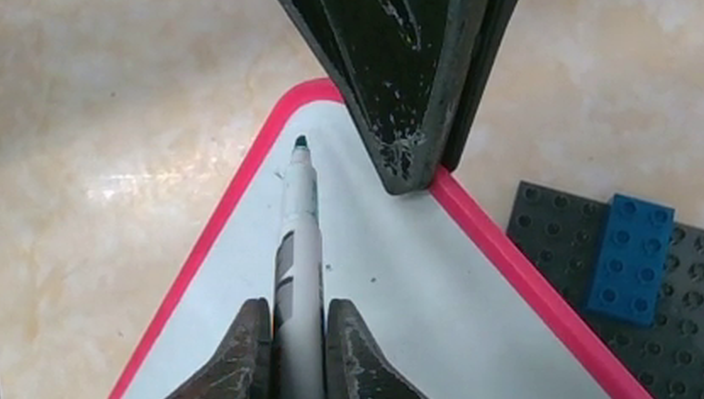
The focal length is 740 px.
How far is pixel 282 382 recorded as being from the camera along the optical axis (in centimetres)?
9.4

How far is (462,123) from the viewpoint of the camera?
0.562 feet

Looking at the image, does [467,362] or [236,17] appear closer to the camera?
[467,362]

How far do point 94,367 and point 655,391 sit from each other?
1.005 feet

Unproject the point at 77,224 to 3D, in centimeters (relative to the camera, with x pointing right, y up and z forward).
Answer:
(-16.7, -1.6, 43.9)

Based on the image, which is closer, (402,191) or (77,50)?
(402,191)

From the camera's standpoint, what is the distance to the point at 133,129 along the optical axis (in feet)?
1.49

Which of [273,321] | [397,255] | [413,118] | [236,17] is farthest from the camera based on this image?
[236,17]

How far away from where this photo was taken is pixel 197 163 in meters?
0.44

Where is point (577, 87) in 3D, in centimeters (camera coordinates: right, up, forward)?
(13.3, 6.6, 43.9)

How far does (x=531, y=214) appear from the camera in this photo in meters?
0.41

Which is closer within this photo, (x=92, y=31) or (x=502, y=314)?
(x=502, y=314)

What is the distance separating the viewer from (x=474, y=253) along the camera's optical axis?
0.583 feet

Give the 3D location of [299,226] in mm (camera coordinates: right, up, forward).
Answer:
(-11, -6, 152)

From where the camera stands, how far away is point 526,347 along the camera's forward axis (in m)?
0.17

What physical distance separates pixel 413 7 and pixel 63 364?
1.134 feet

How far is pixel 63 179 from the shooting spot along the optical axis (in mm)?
447

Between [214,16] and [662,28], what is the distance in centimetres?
27.5

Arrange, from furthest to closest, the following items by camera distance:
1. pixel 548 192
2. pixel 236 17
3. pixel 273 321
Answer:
1. pixel 236 17
2. pixel 548 192
3. pixel 273 321

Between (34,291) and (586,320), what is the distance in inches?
12.42

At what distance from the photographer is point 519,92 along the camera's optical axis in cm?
44.1
